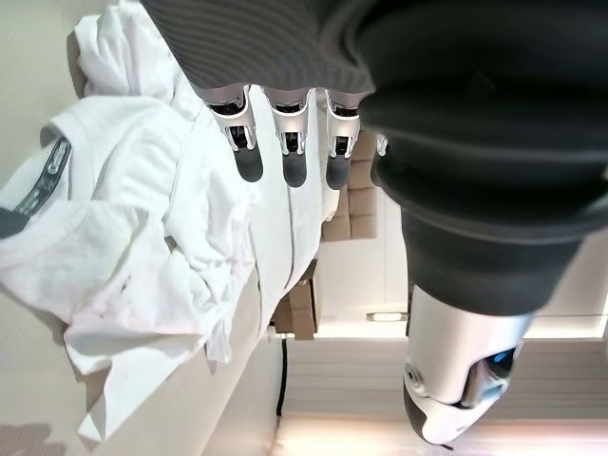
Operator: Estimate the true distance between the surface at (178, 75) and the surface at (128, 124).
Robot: ~9.3cm
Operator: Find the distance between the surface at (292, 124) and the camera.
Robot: The camera is 13.5cm from the surface at (292, 124).
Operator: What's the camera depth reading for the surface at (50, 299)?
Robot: About 21.8cm.
